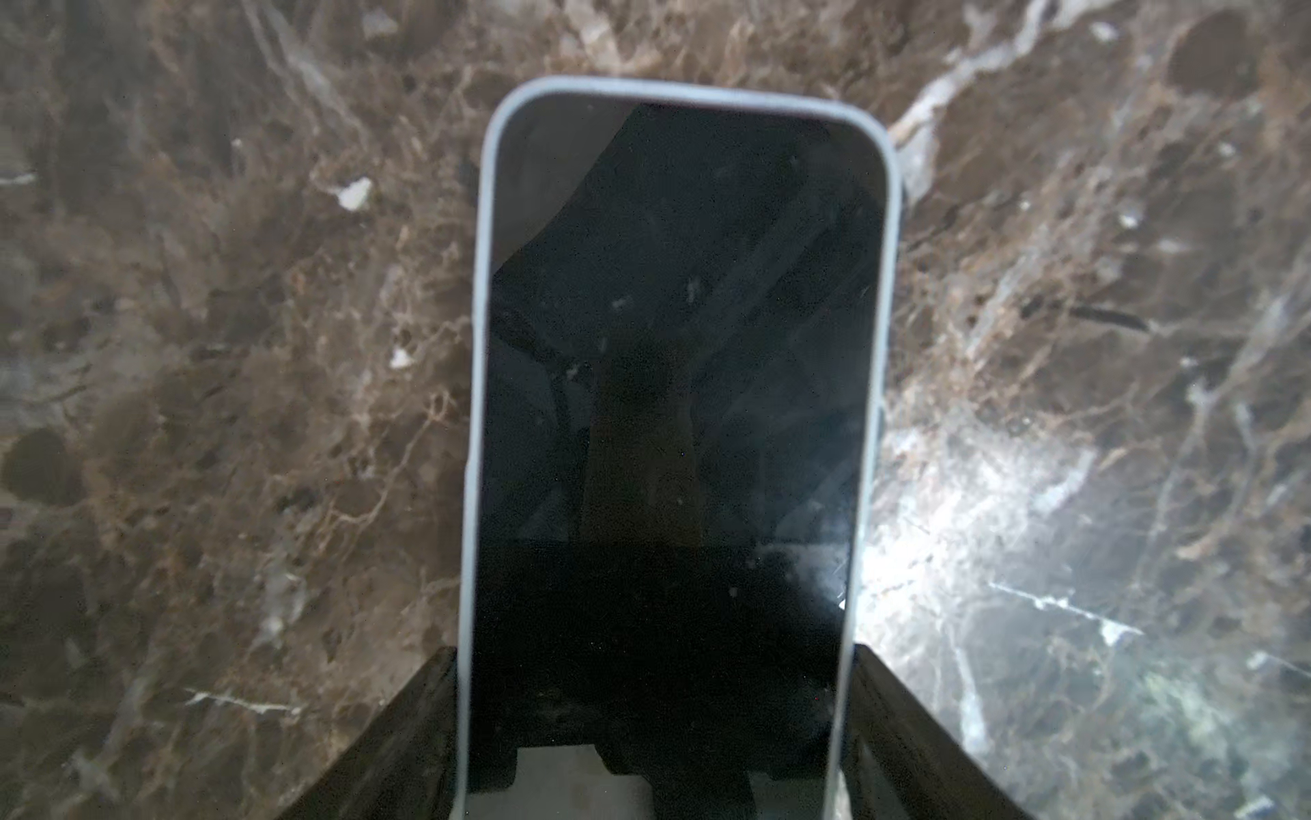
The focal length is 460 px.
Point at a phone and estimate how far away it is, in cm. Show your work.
Location: (689, 217)
Edges: (470, 444), (874, 465)
Apparent span = √((874 - 470)² + (465 - 444)²) = 405 px
Physical span ≈ 7.8 cm
Depth = focal length · physical span / apparent span = 460 · 7.8 / 405 = 8.9 cm
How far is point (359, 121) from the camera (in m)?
0.090
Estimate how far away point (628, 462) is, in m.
0.088
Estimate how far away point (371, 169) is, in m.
0.091
